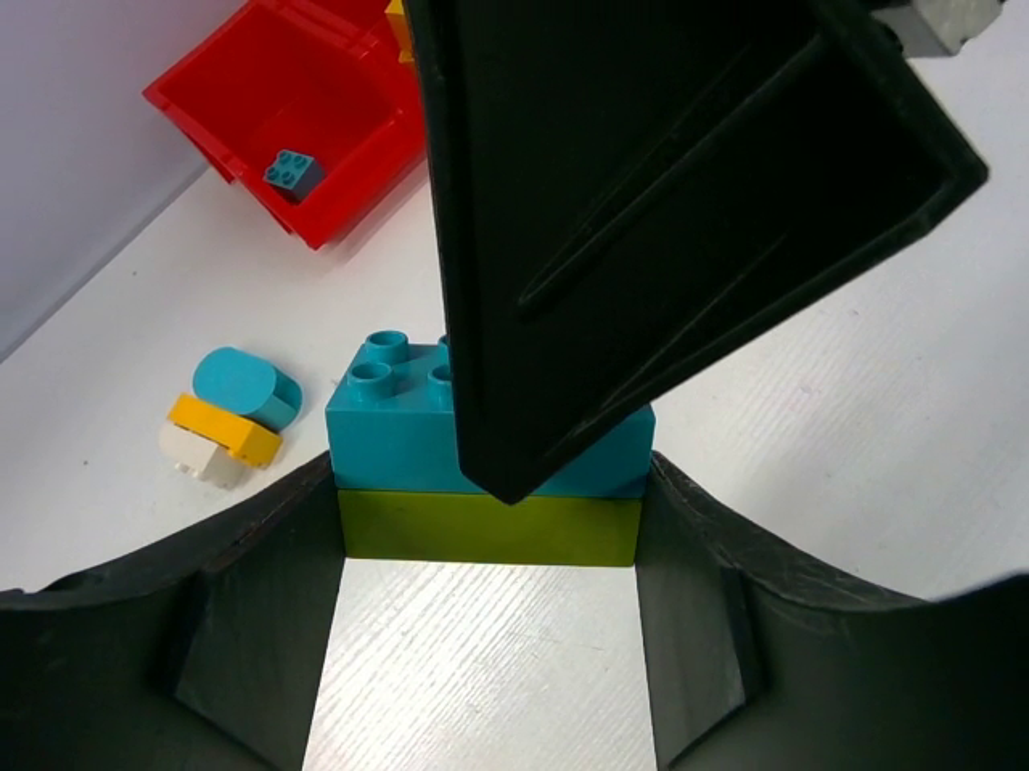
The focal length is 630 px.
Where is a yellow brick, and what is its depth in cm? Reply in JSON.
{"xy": [245, 440], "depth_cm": 36.9}
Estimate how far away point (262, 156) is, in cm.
50.5
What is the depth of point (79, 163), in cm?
48.3
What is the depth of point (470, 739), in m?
0.305
